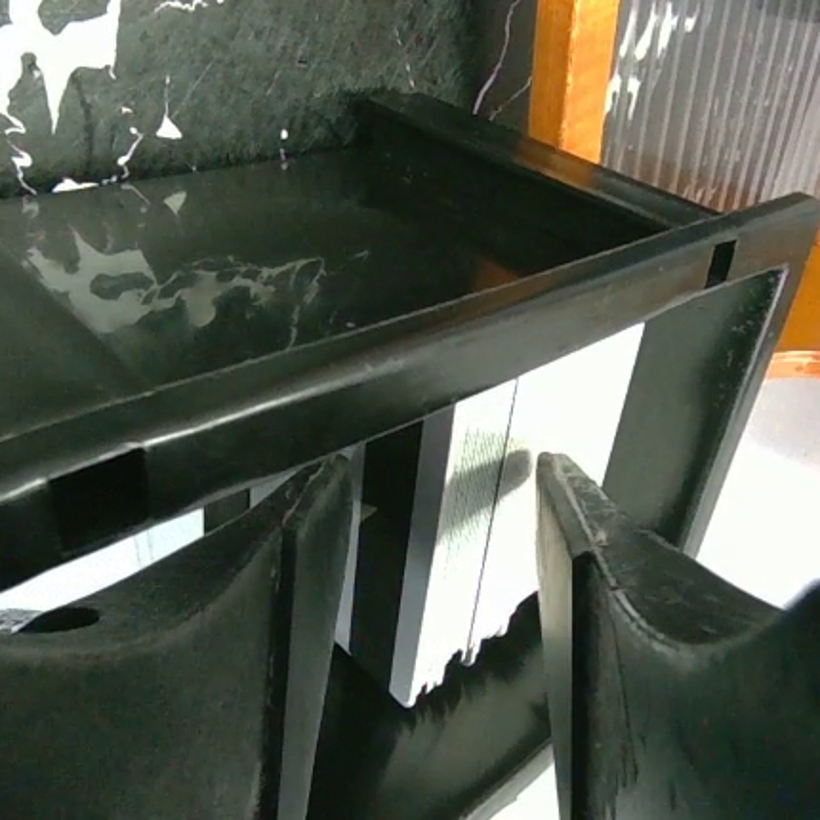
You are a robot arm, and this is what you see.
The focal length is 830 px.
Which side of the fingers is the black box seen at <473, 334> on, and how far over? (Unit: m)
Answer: right 0.007 m
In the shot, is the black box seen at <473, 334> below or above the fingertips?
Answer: above
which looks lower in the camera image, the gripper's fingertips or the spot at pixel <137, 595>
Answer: the spot at pixel <137, 595>
